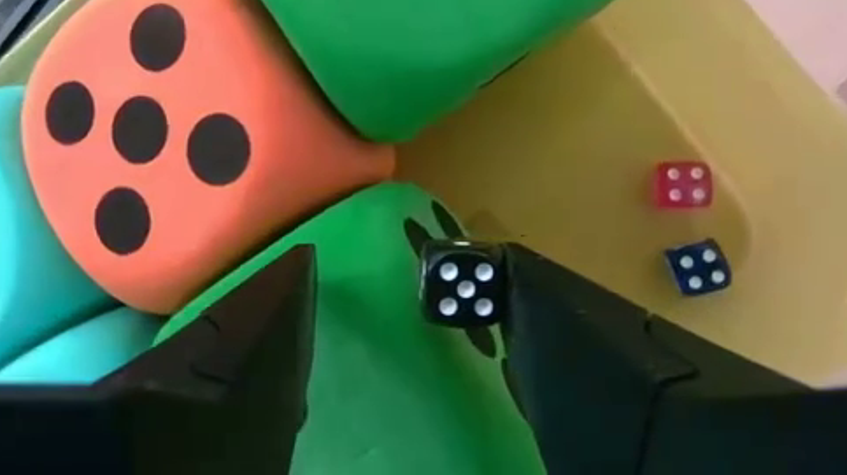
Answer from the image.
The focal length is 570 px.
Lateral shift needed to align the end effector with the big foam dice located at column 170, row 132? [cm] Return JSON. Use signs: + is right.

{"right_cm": -5.5}

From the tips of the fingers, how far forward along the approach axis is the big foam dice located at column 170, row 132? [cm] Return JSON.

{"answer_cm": 3.3}

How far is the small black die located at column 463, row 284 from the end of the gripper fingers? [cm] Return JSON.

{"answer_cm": 1.4}

